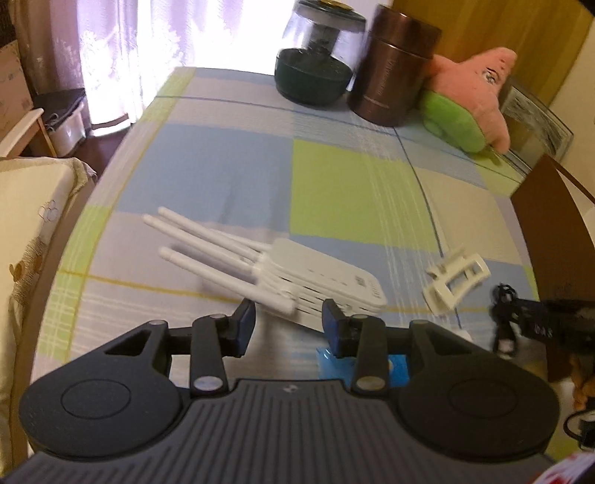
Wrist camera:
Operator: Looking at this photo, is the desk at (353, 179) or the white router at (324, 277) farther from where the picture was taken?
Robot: desk
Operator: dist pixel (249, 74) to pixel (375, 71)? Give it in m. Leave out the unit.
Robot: 0.220
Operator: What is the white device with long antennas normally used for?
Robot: Providing a Wi-Fi network.
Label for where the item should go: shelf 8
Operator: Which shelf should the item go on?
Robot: It should go on shelf 8.
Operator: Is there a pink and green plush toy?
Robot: Yes, there is a pink and green plush toy at the back of the table.
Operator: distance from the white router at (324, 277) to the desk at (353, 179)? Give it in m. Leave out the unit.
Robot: 0.173
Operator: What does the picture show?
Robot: A black gripper faces a table with a checked cloth, holding a white router with antennas, a pink and green plush toy, dark containers and other small items.
